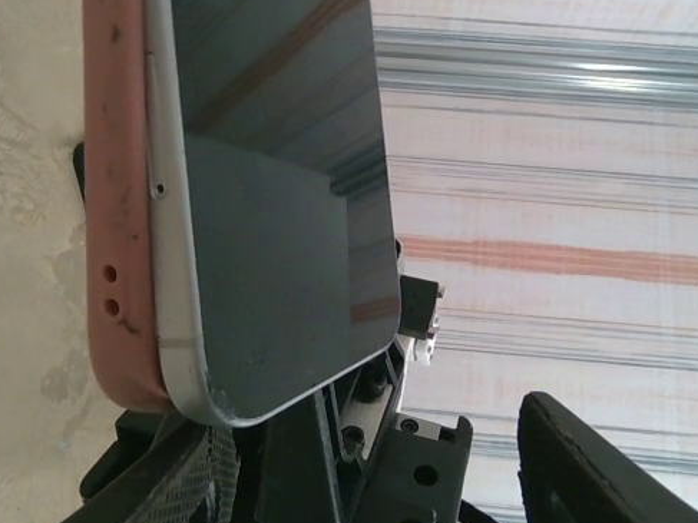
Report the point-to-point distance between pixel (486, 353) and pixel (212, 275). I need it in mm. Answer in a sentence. distance from pixel (486, 353) to pixel (212, 275) is roughly 624mm
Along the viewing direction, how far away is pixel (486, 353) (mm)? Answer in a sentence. The depth of pixel (486, 353) is 667mm.
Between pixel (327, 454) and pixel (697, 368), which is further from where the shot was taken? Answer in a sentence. Of the pair pixel (697, 368) and pixel (327, 454), the one farther out is pixel (697, 368).
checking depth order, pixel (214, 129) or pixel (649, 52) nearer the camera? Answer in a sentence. Between pixel (214, 129) and pixel (649, 52), the one that comes first in depth is pixel (214, 129).
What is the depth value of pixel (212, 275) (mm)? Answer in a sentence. The distance between the lens and pixel (212, 275) is 80mm.
